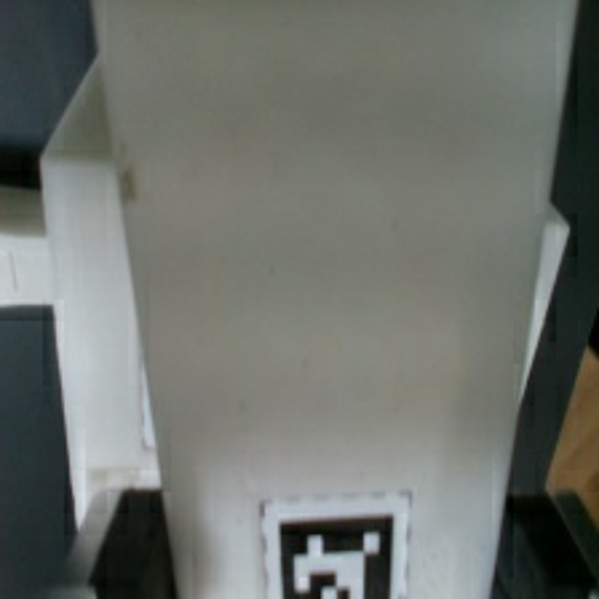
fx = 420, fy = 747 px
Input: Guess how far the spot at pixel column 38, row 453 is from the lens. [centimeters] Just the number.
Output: 26.1
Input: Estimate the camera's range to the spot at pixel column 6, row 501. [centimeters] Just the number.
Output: 26.7
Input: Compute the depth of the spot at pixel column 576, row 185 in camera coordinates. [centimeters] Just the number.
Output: 26.5
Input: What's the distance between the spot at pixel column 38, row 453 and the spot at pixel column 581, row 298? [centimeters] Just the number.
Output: 36.0
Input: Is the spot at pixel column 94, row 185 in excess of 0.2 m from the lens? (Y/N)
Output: N.
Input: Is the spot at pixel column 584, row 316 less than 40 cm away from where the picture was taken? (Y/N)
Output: Y.
